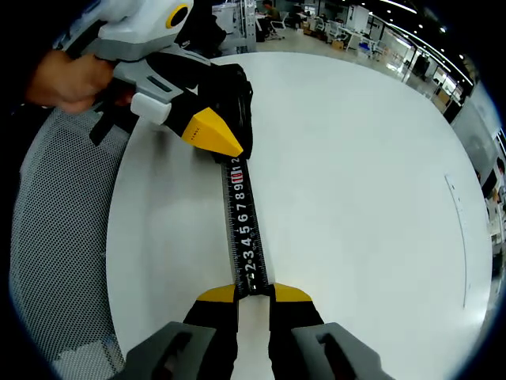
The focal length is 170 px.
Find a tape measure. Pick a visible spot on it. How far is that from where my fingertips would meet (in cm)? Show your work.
Where the fingertips would meet: pixel (261, 277), depth ≈ 12.5 cm
Tape measure: pixel (247, 253), depth ≈ 11.4 cm
Ahead = object depth − fingertip depth = 11.4 − 12.5 = -1.1 cm
Right of the fingertips ≈ -1.0 cm
Down from the fingertips ≈ -2.4 cm
Distance = √(ahead² + right² + down²) = √((-1.1)² + (-1.0)² + (-2.4)²) = 2.8 cm
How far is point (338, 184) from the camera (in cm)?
15.5
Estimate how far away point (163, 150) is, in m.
0.179
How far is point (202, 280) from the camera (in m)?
0.126
